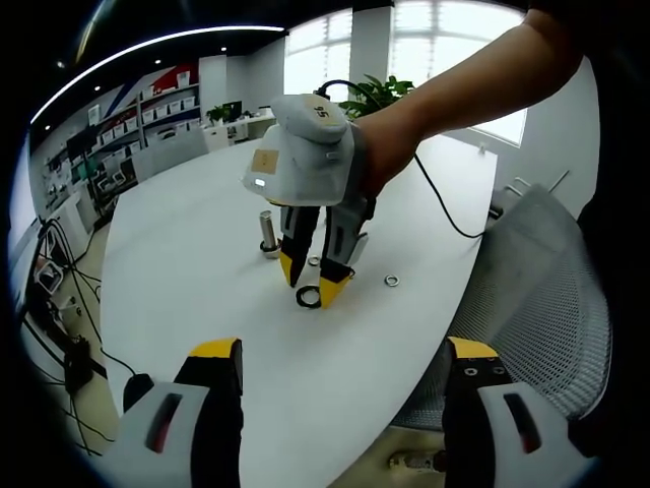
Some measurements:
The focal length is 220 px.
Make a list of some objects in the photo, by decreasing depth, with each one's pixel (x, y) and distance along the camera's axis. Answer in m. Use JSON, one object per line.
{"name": "black computer monitor", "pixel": [236, 107], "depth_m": 2.519}
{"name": "green potted plant", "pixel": [217, 114], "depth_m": 2.235}
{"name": "green potted plant", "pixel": [385, 94], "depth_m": 0.781}

